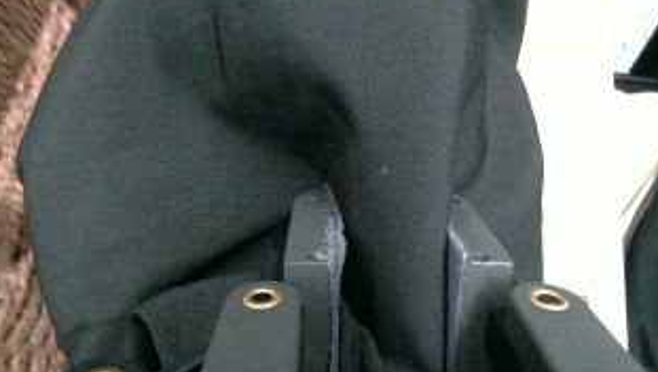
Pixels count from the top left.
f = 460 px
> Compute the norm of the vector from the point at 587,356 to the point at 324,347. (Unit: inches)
Close to 1.6 inches.
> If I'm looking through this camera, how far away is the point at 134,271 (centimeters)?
The camera is 11.1 centimeters from the point at 134,271.
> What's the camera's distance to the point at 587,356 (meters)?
Roughly 0.056 meters from the viewpoint.
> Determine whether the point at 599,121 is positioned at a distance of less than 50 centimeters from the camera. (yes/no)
yes
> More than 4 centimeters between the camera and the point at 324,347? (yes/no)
yes
